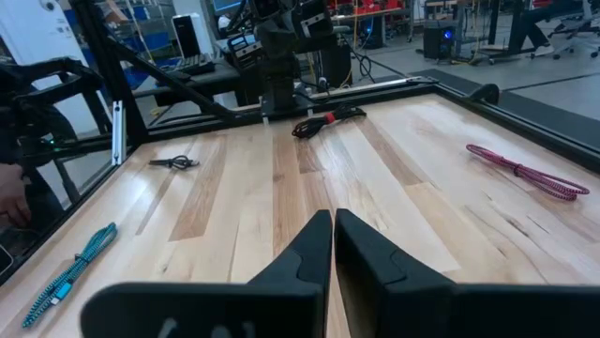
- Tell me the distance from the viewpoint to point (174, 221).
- 42 centimetres
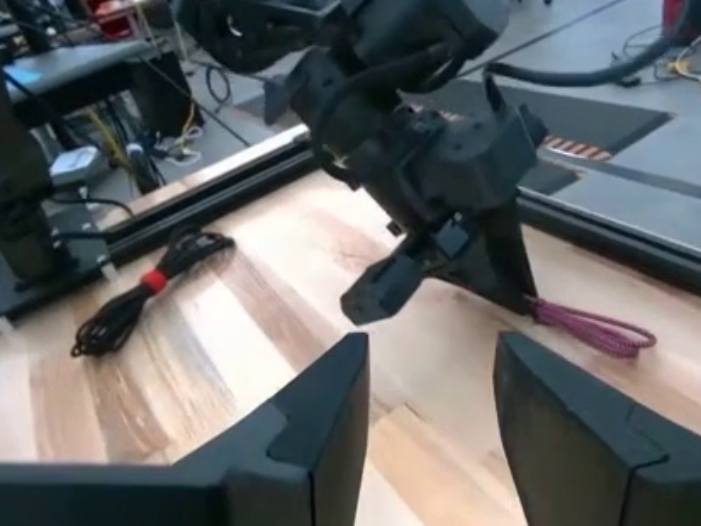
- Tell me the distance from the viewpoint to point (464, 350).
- 37 centimetres
